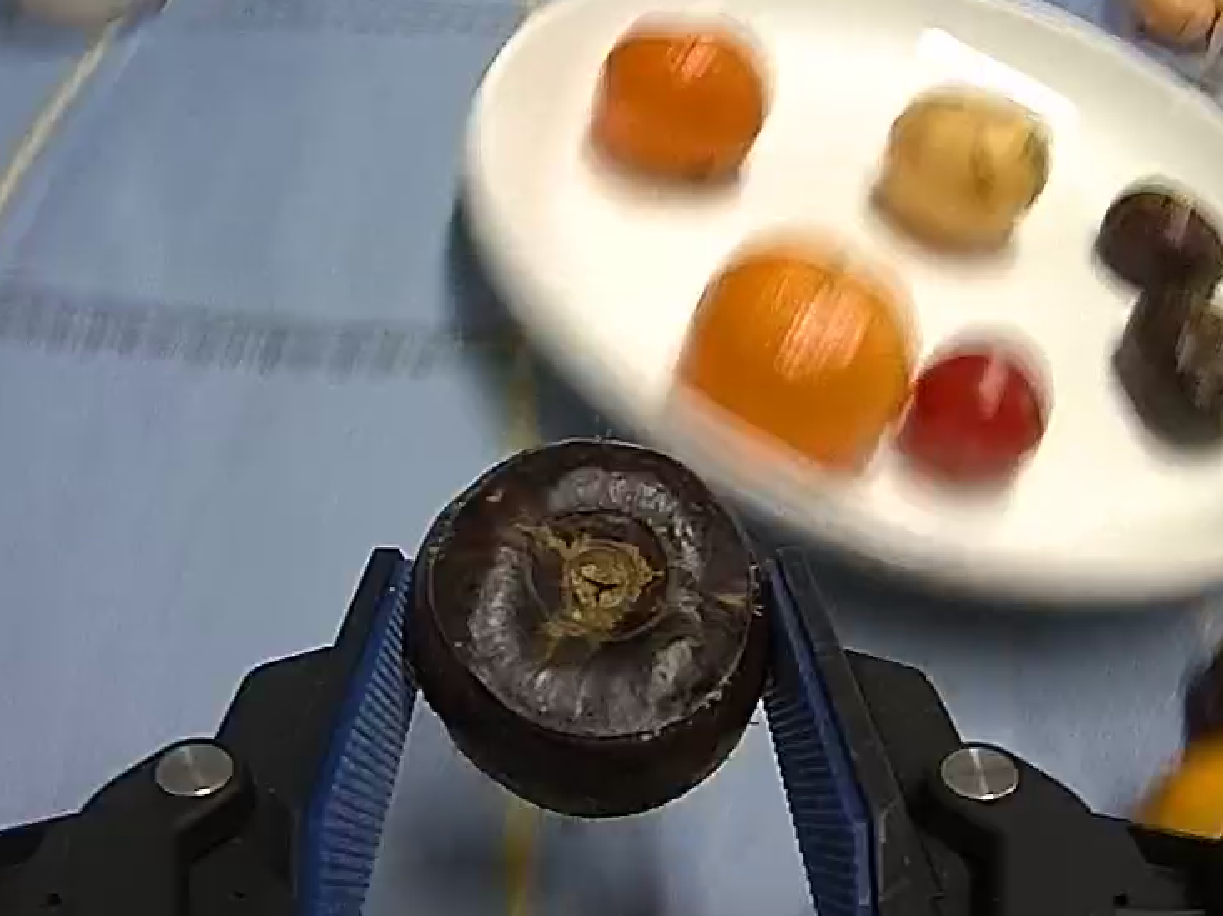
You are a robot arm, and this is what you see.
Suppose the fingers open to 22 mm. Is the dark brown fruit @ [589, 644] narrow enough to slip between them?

No.

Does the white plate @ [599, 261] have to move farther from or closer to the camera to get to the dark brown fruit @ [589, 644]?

closer

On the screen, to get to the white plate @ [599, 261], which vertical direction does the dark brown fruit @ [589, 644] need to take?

up

